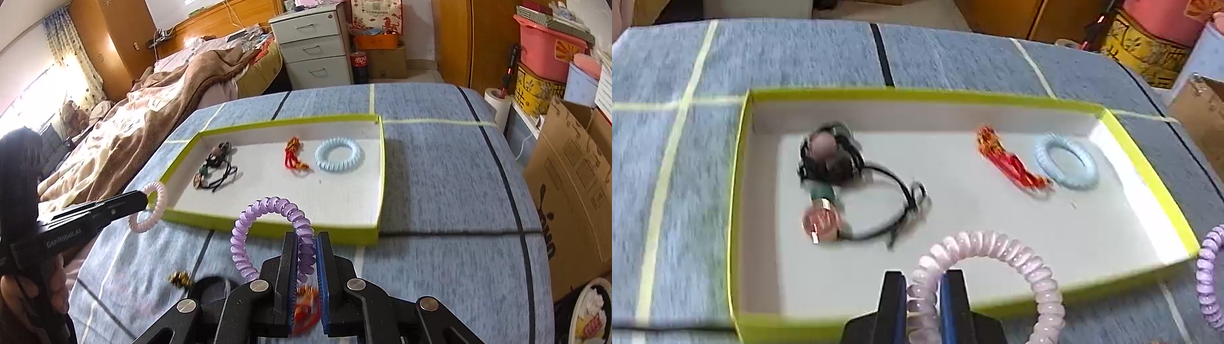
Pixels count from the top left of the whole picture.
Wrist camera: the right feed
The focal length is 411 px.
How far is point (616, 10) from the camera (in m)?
0.538
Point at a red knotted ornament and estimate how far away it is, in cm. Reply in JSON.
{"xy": [1011, 162], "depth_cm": 27.1}
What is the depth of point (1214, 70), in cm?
82.8
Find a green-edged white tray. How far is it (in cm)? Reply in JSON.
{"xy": [1148, 273], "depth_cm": 21.1}
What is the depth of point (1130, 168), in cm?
29.3
